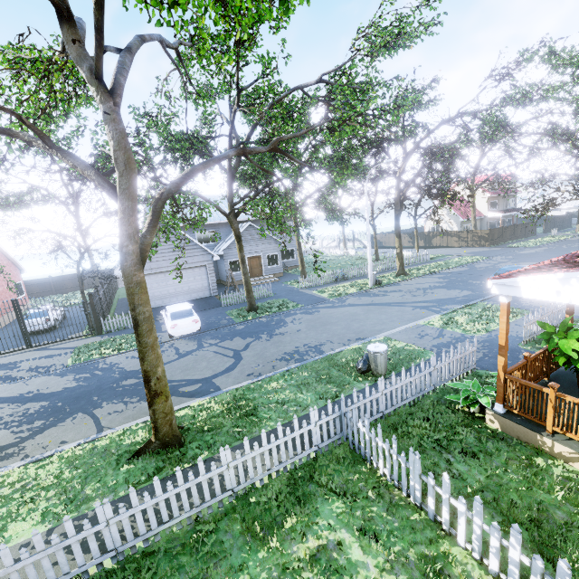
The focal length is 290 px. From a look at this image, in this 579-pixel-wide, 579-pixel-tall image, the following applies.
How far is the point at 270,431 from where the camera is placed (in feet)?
24.8

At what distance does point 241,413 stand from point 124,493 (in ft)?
10.4

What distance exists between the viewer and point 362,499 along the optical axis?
5348 millimetres

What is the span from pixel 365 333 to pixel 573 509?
357 inches

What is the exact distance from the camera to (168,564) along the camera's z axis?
469 cm

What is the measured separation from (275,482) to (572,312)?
8619mm

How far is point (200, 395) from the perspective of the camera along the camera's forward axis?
389 inches

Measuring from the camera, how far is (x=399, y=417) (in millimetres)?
7387

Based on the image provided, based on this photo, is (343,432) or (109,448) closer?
(343,432)

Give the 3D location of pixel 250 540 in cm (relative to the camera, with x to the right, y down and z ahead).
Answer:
(-66, 424, 489)

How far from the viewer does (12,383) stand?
1260 cm

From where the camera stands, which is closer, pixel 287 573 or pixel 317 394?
pixel 287 573

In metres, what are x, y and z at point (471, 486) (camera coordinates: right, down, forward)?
(3.36, 3.63, 5.34)

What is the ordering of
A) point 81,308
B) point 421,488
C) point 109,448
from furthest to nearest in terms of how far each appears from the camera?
point 81,308
point 109,448
point 421,488

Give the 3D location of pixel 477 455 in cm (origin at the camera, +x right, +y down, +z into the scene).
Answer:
(385, 340, 593)

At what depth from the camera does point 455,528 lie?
4.58m

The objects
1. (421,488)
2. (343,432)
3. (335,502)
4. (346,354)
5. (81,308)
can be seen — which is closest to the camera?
(421,488)

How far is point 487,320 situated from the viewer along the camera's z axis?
1319 centimetres

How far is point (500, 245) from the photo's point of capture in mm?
36250

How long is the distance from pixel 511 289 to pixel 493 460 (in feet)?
11.3

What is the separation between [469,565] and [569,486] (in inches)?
100

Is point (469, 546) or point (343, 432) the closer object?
point (469, 546)

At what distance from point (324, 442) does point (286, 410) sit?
1983mm
